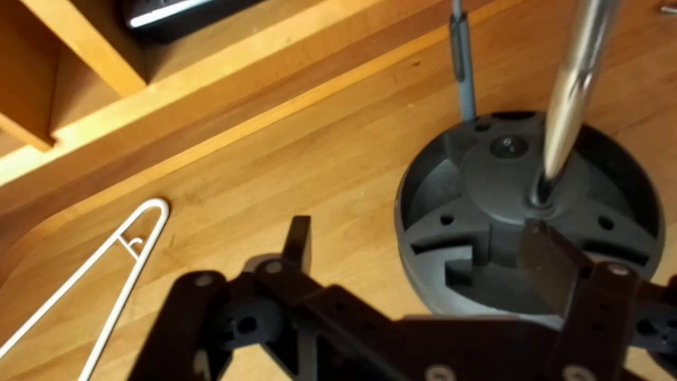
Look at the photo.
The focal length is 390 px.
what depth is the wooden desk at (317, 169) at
roughly 15.2 inches

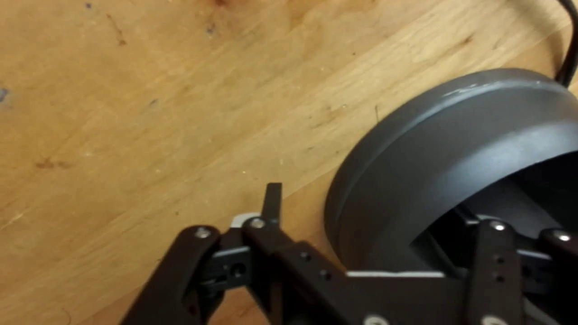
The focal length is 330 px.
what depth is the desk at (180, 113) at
roughly 5.8 inches

